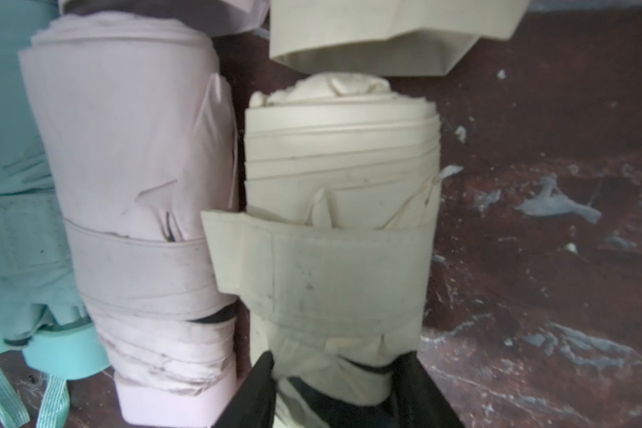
Prompt: With x increasing toward the image's left edge, which of the beige umbrella at (340, 224) or the pink umbrella at (135, 184) has the smaller x?
(1) the pink umbrella (2) the beige umbrella
Response: 2

Prompt: Of the left or right border of the picture, which does the pink umbrella at (135, 184) sit away from?
(1) right (2) left
Response: 1

